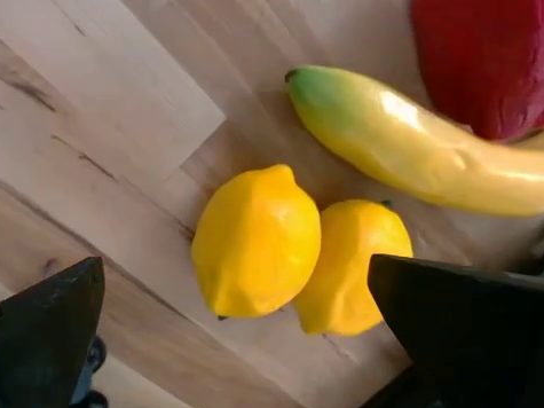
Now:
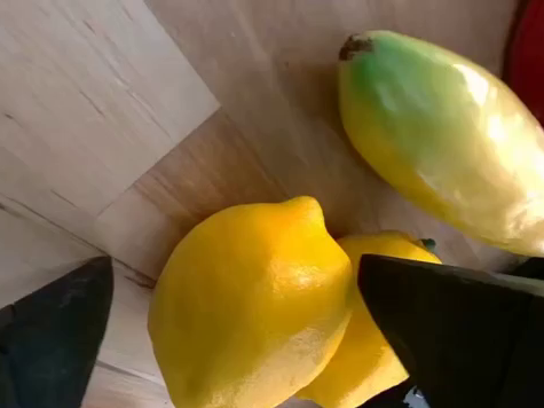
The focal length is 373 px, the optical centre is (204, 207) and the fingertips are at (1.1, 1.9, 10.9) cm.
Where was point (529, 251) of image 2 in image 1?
[477, 206]
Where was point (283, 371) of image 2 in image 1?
[269, 265]
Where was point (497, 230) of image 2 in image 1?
[419, 180]
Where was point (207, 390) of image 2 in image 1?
[220, 274]
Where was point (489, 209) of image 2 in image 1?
[404, 163]
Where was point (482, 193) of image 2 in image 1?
[392, 151]
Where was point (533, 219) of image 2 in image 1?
[445, 172]
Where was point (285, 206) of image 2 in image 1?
[267, 171]
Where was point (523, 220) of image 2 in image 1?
[440, 172]
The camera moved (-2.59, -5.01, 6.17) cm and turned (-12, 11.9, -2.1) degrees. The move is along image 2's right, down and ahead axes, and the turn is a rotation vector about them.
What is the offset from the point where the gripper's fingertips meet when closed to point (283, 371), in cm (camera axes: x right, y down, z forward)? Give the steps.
Match in image 1: (269, 265)
Lens distortion: small
Without the rotation = (269, 265) rotated by (12, -11.9, 2.1) degrees = (190, 187)
Shift in y = 187 - 371 = -184 px
Pixels from centre = 187 - 207 = -20 px
Depth = (focal length · move down - pixels from centre · move ahead) / shift = (373 · (-5.01) - (-20) · 6.17) / (-184) = (-1868.73 - (-123.4)) / (-184) = -1745.33 / (-184) = 9.5 cm
Right of the camera = (x - centre x) · depth / focal length = (283 - 204) · 9.5 / 373 = 2.0 cm
Down from the camera = (y - centre y) · depth / focal length = (371 - 207) · 9.5 / 373 = 4.2 cm
Offset = (right, down, depth) - fingertips = (2.0, 4.2, 9.5) - (1.1, 1.9, 10.9) = (0.9, 2.3, -1.4) cm
Between the fingers? maybe
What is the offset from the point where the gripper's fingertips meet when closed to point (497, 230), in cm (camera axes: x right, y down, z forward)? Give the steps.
Match in image 1: (419, 180)
Lens distortion: small
Without the rotation = (419, 180) rotated by (12, -11.9, 2.1) degrees = (333, 111)
Shift in x = 333 - 497 = -164 px
Pixels from centre = 333 - 204 = 129 px
Depth = (focal length · move right - pixels from centre · move ahead) / shift = (373 · (-2.59) - 129 · 6.17) / (-164) = (-966.07 - 795.93) / (-164) = -1762 / (-164) = 10.7 cm
Right of the camera = (x - centre x) · depth / focal length = (497 - 204) · 10.7 / 373 = 8.4 cm
Down from the camera = (y - centre y) · depth / focal length = (230 - 207) · 10.7 / 373 = 0.7 cm
Offset = (right, down, depth) - fingertips = (8.4, 0.7, 10.7) - (1.1, 1.9, 10.9) = (7.3, -1.2, -0.2) cm
Between the fingers? no
